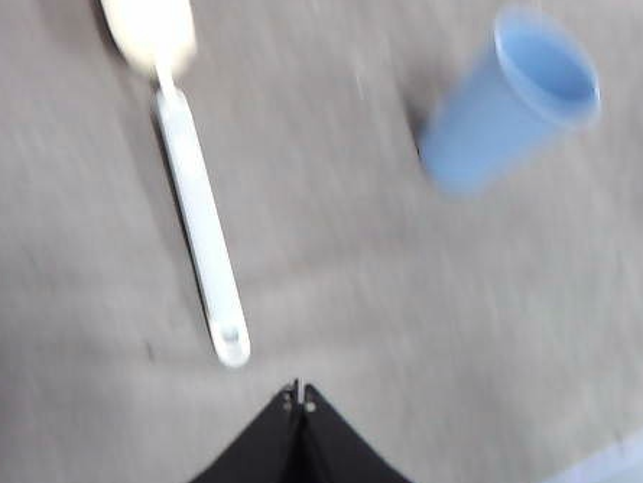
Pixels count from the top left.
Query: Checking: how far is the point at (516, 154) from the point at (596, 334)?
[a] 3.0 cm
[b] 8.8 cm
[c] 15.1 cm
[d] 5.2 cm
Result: c
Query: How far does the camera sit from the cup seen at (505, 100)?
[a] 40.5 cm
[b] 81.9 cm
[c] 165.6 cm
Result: a
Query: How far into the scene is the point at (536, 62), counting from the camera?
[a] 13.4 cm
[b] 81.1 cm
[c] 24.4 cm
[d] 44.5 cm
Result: d
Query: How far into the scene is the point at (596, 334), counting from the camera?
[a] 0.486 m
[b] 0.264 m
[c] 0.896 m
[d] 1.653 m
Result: a
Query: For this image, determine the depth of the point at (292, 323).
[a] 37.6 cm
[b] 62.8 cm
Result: a
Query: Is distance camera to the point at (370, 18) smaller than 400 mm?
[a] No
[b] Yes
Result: a
